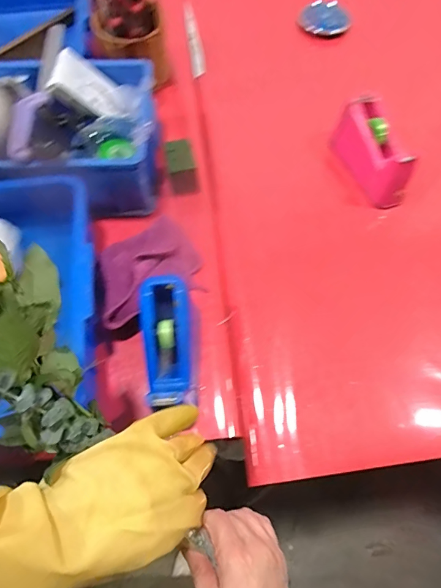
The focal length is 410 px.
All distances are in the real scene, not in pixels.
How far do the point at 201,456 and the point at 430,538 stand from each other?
3.915 feet

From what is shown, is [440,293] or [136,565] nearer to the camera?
[136,565]

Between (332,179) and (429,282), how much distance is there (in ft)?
0.93

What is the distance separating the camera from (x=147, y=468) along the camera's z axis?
1.037ft

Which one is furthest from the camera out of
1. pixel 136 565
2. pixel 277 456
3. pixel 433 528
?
pixel 433 528

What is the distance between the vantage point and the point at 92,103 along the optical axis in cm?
70.6

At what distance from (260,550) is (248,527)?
2.5cm

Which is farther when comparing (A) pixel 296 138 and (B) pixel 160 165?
(A) pixel 296 138

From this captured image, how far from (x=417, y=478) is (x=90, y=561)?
1259 mm

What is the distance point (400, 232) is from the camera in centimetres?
75.9

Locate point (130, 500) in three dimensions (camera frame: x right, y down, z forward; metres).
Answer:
(-0.066, 0.150, 0.298)

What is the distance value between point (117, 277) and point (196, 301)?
13.4 centimetres

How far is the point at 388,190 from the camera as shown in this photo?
73.6 centimetres

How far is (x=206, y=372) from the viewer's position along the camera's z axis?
25.60 inches

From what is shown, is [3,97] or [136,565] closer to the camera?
[136,565]

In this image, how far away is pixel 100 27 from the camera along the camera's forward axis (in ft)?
2.67

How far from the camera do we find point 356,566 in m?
1.21

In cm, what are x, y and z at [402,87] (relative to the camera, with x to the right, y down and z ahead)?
(42.8, -48.6, 96.3)

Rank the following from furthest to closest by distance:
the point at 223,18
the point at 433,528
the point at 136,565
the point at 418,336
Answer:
the point at 433,528
the point at 223,18
the point at 418,336
the point at 136,565

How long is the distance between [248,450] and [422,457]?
0.826 ft

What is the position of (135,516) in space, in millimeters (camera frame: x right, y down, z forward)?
(-61, 159, 292)

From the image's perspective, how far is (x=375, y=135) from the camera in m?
0.74

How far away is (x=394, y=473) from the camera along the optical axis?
4.121ft
